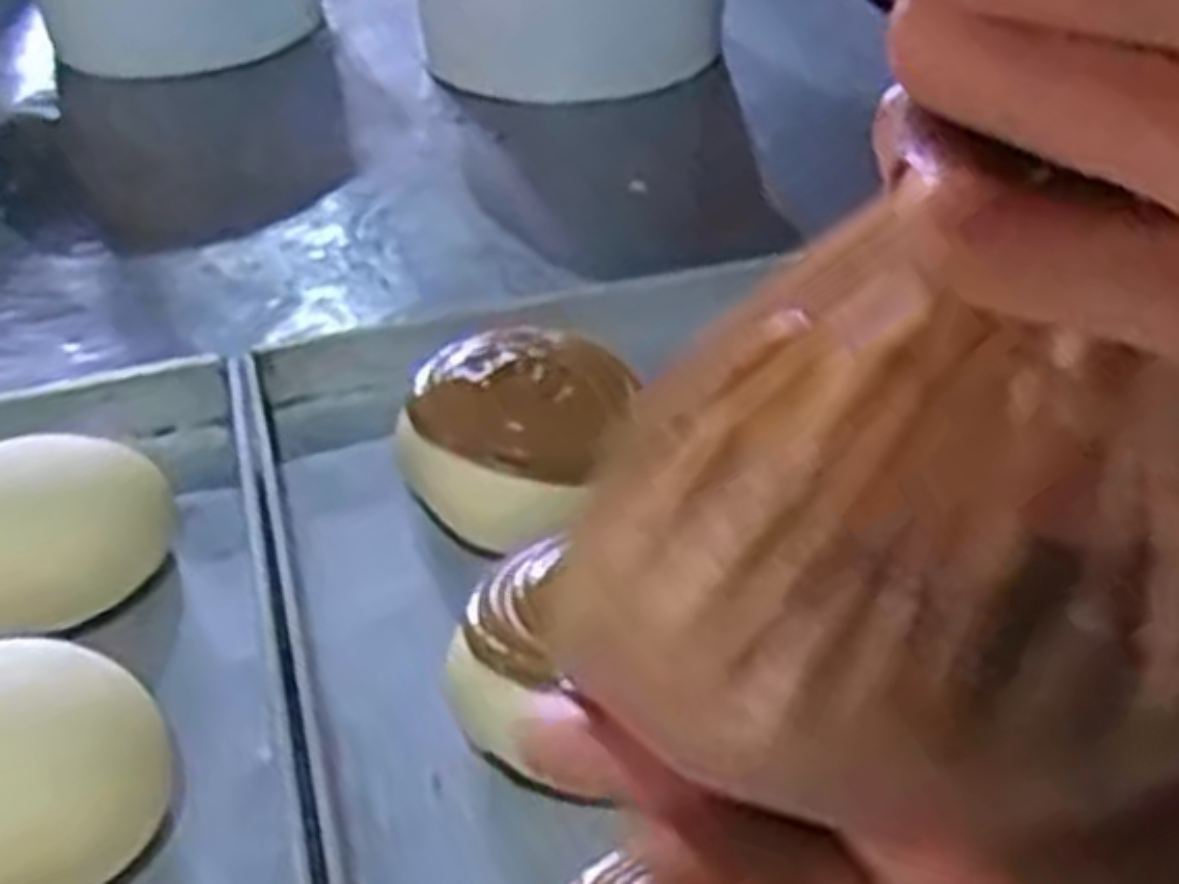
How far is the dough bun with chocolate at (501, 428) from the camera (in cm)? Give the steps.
Edges: (577, 333), (469, 550)
True size ≈ 9.5 cm
Size in the image = √((577 - 469)² + (550 - 333)²) = 242 px
Focal length ≈ 1530 px
Depth = focal length × true size / size in the image = 1530 × 9.5 / 242 = 60.1 cm
